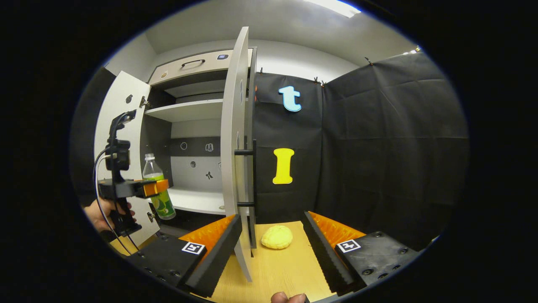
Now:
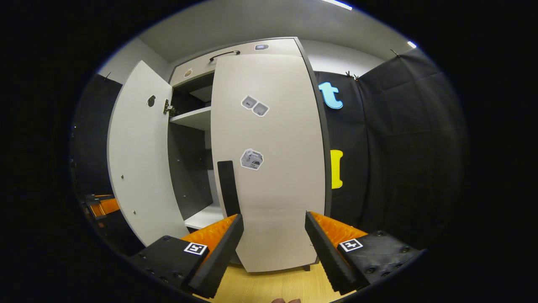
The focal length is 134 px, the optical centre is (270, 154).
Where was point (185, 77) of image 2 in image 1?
[161, 78]
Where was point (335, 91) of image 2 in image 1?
[297, 95]
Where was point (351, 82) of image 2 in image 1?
[316, 87]
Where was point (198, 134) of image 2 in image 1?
[166, 125]
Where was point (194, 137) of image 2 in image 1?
[163, 127]
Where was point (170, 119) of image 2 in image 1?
[145, 112]
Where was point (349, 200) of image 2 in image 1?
[299, 196]
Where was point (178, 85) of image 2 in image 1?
[155, 84]
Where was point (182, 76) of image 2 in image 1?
[159, 77]
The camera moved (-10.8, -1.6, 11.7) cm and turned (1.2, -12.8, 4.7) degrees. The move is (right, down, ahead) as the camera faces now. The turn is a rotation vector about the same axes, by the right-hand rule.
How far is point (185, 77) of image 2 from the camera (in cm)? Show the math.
Same point in image 1: (161, 78)
Lens distortion: too large to triangulate
Estimated depth: about 34.0 cm
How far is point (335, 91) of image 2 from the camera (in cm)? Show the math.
Same point in image 1: (297, 95)
Lens distortion: too large to triangulate
Estimated depth: about 89.4 cm
